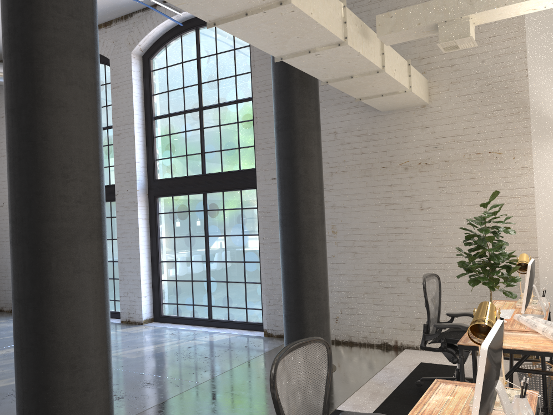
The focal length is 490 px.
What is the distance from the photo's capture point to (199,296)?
8.24 meters

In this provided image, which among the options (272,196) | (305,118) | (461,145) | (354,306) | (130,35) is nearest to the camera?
(305,118)

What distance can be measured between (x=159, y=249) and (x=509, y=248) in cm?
563

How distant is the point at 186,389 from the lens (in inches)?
198

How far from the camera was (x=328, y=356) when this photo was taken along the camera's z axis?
2571 mm

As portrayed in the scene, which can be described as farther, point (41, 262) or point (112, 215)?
point (112, 215)

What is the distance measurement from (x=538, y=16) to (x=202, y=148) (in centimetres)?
505

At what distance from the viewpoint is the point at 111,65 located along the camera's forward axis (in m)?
8.86

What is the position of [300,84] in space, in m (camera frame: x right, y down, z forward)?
(0.26, -1.34, 5.36)

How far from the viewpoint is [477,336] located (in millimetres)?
2338

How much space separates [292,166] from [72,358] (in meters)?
3.22

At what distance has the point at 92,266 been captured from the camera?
280cm

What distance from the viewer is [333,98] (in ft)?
21.8

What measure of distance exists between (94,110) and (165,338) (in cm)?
521

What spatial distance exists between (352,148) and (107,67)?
5.44 meters

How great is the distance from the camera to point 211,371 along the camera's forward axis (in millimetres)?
5583

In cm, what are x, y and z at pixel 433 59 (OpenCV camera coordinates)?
(190, -179, 598)

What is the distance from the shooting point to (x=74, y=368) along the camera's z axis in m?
2.68

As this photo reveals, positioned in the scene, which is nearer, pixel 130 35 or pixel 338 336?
pixel 338 336

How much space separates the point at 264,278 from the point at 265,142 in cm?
198

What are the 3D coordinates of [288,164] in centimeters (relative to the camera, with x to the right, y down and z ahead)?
(13, -47, 537)

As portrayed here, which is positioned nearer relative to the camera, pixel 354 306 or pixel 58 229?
pixel 58 229

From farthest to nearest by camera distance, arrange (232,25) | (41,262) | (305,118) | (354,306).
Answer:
(354,306), (305,118), (232,25), (41,262)
